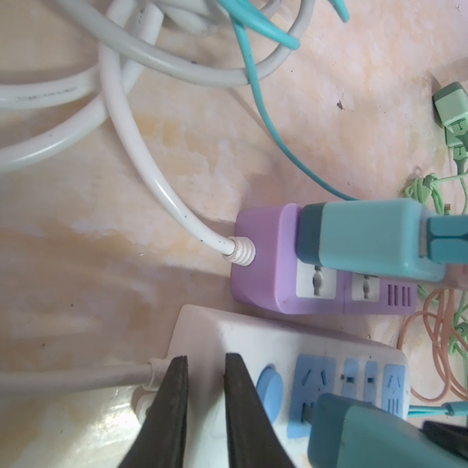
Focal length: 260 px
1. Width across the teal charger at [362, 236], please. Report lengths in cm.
Close to 2.7 centimeters.
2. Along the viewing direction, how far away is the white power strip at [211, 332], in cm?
It's 10.0 centimeters away.
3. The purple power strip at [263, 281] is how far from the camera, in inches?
Close to 4.8 inches.
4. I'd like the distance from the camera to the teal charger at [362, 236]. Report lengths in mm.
The teal charger at [362, 236] sits about 99 millimeters away.
